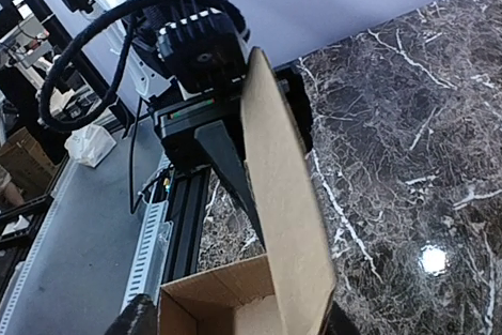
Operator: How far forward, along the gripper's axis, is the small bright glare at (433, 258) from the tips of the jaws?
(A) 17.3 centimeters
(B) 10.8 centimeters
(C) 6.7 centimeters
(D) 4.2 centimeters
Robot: (A) 17.3 centimeters
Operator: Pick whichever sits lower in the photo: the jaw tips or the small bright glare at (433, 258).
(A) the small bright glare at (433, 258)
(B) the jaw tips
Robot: (B) the jaw tips
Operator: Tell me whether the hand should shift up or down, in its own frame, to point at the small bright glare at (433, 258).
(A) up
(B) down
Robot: (B) down
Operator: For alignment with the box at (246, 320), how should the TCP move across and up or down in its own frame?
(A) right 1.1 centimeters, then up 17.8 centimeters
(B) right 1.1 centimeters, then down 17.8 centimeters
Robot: (B) right 1.1 centimeters, then down 17.8 centimeters
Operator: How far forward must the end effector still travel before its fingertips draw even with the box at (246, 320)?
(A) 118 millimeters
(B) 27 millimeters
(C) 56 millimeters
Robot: (A) 118 millimeters
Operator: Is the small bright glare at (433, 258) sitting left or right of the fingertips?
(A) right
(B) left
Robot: (A) right
